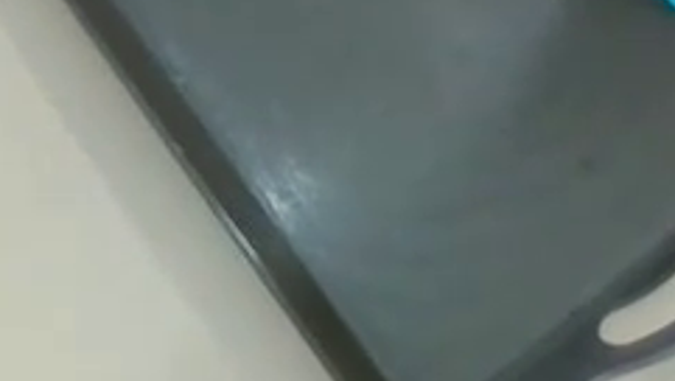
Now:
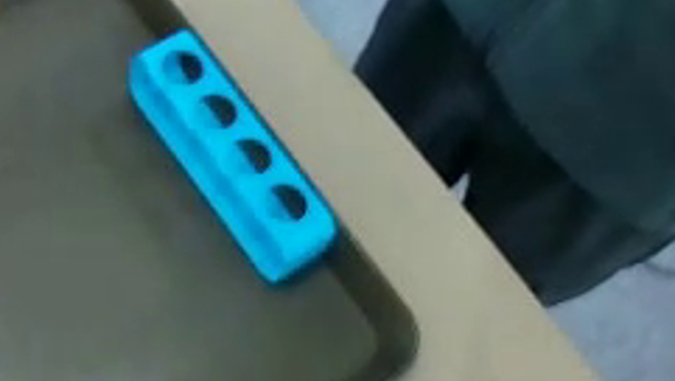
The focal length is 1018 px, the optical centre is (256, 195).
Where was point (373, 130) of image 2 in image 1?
out of view
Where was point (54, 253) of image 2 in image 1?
out of view
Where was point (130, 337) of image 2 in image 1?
[501, 95]
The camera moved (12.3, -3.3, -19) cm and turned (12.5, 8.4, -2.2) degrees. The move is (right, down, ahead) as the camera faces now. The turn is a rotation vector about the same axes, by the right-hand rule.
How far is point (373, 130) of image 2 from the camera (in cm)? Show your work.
Match in image 1: out of view, so can't triangulate
Estimated depth ≈ 72.0 cm
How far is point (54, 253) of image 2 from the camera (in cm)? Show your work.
Match in image 1: out of view, so can't triangulate
Estimated depth ≈ 65.5 cm
